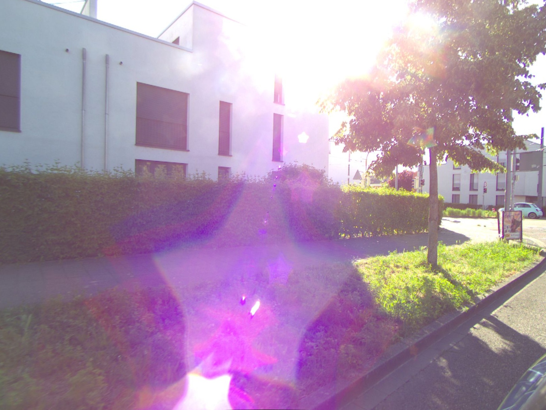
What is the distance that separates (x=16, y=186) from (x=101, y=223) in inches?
58.2

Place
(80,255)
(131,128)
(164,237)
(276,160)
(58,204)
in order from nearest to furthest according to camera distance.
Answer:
(58,204)
(80,255)
(164,237)
(131,128)
(276,160)

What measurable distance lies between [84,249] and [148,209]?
1.38m

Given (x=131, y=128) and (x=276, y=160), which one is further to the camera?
(x=276, y=160)

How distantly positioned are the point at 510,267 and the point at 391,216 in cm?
523

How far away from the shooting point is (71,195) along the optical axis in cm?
629

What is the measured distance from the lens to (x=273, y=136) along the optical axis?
17.1 meters

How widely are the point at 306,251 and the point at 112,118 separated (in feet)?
29.2

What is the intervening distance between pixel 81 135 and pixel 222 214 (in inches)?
273

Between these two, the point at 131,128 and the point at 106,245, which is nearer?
the point at 106,245

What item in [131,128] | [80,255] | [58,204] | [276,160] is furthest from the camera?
[276,160]

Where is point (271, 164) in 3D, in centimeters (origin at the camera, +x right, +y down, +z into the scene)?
(-9, -199, 1706)

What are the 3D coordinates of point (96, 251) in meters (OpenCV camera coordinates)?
(-3.50, 0.90, 6.69)

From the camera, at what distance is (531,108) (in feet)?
18.5

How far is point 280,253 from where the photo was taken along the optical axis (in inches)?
301

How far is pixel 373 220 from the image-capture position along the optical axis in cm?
1187

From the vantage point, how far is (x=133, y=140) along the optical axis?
1276 centimetres

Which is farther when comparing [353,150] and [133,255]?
[353,150]

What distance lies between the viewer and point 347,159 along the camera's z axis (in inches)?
2793

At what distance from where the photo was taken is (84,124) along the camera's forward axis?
38.3 ft

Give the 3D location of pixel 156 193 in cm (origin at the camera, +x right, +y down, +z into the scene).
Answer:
(-246, -23, 714)

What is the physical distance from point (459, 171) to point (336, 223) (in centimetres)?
4509

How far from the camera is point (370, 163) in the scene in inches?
306
